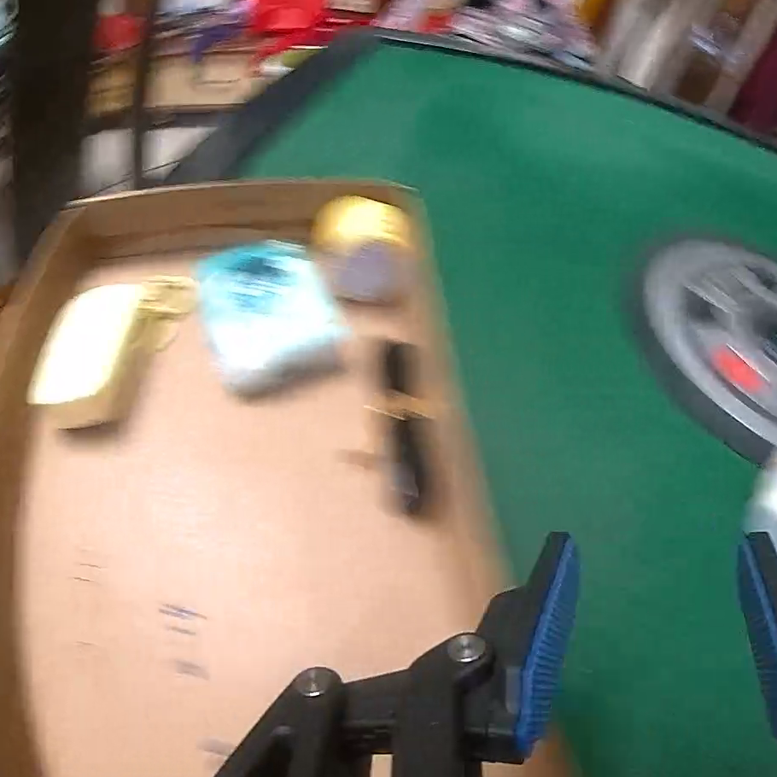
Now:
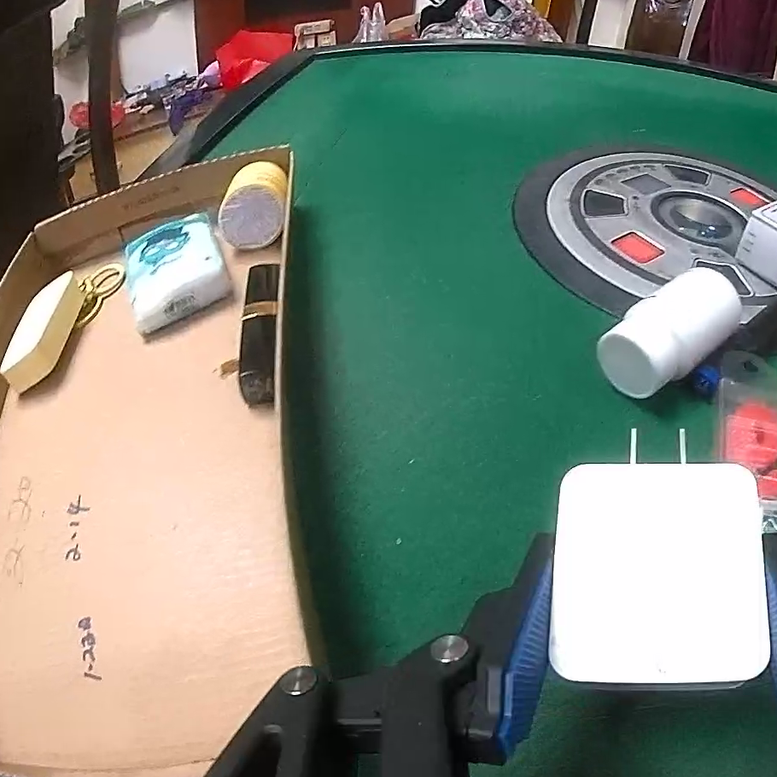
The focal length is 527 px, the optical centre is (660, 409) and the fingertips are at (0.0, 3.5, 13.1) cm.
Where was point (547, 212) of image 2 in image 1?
[653, 311]
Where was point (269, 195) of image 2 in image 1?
[396, 253]
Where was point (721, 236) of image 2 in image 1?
out of view
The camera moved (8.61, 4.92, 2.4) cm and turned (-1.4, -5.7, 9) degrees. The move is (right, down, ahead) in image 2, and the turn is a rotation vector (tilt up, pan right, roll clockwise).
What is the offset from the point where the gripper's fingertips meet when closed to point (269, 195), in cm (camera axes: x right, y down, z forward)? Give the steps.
In image 1: (396, 253)
Lens distortion: too large to triangulate
Depth ~ 19.3 cm
Right of the camera ~ -19.6 cm
Down from the camera ~ -10.7 cm
Offset = (right, down, depth) - fingertips = (-19.6, -10.7, 19.3) - (0.0, 3.5, 13.1) = (-19.6, -14.2, 6.2) cm
Between the fingers? no
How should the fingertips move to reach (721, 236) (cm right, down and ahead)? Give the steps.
In image 1: out of view, so can't triangulate
Depth ~ 31.3 cm
Right of the camera ~ 3.8 cm
Down from the camera ~ -10.8 cm
Offset = (right, down, depth) - fingertips = (3.8, -10.8, 31.3) - (0.0, 3.5, 13.1) = (3.8, -14.3, 18.2) cm
Between the fingers? no
